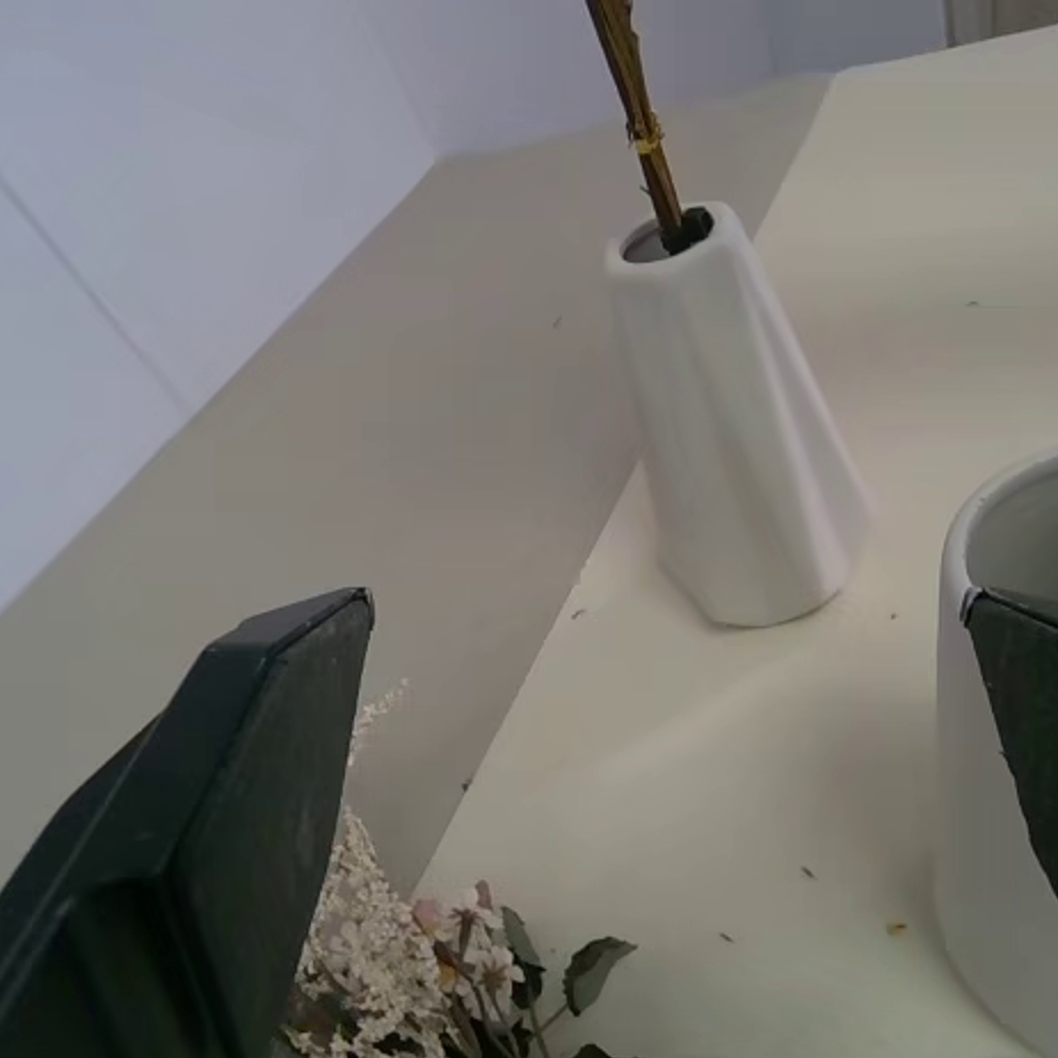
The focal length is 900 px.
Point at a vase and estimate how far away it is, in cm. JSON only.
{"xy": [730, 423], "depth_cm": 28.5}
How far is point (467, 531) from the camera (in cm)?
45.6
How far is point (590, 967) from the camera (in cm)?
26.8
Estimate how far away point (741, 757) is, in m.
0.305
